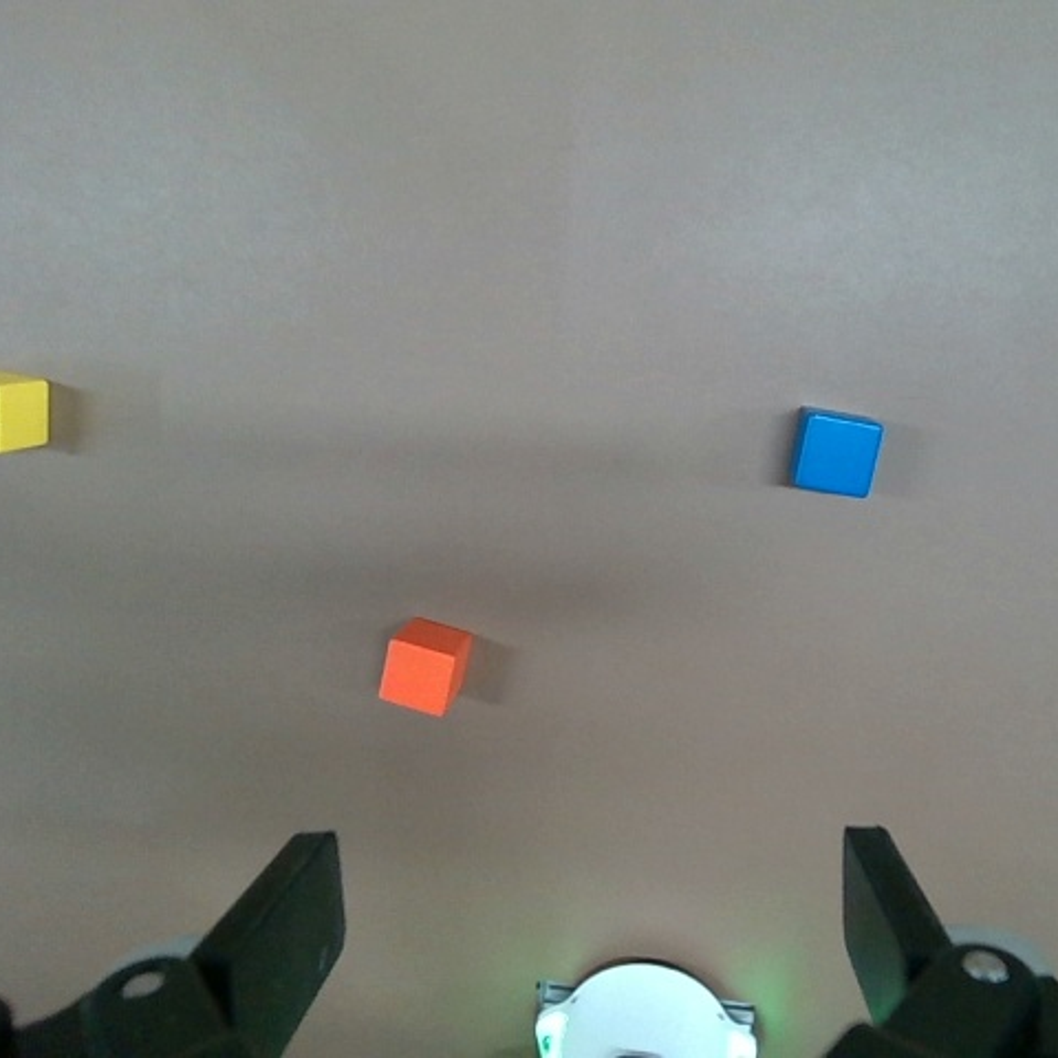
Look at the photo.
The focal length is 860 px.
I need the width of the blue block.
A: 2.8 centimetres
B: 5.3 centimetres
B
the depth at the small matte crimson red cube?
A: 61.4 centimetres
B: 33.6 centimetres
A
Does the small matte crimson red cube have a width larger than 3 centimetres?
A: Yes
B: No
A
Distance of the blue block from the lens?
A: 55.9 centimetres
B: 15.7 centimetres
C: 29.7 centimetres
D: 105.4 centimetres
A
